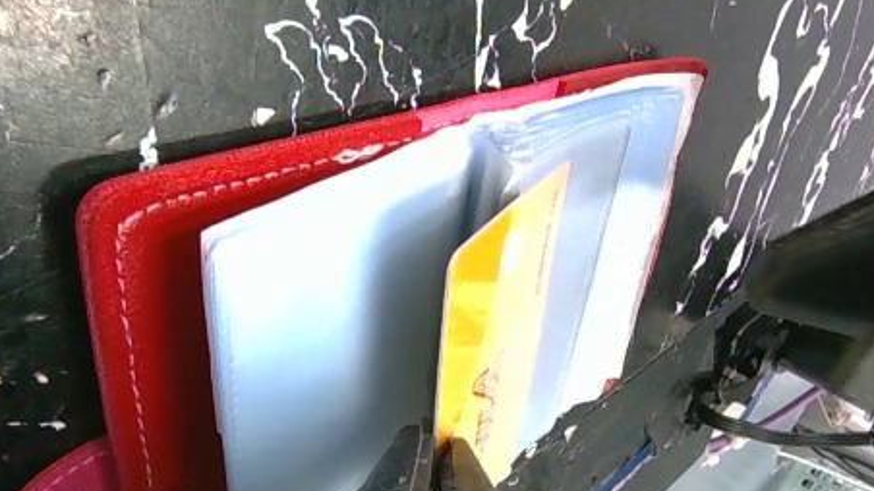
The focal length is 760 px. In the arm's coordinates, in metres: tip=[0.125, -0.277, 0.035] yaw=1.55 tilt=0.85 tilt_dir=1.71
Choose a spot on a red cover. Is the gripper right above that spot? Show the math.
Red cover: pixel (142, 223)
Going straight down, the gripper lands at: (397, 422)
Gap right in the picture ≈ -0.036 m
Gap up in the picture ≈ 0.063 m
Picture right, in the arm's axes = (cos(yaw), sin(yaw)) = (cos(1.55), sin(1.55)) = (0.021, 1.000)
Picture up, in the arm's axes = (-sin(yaw), cos(yaw)) = (-1.000, 0.021)
Move = gap right · picture right + gap up · picture up = -0.036 · (0.021, 1.000) + 0.063 · (-1.000, 0.021) = (-0.064, -0.035) m
Target = tip + move = (0.125, -0.277) + (-0.064, -0.035) = (0.061, -0.312) m
Distance to move = √((-0.064)² + (-0.035)²) = 0.073 m
Lined up (within 0.02 m)? 0.073 ≥ 0.02, so no
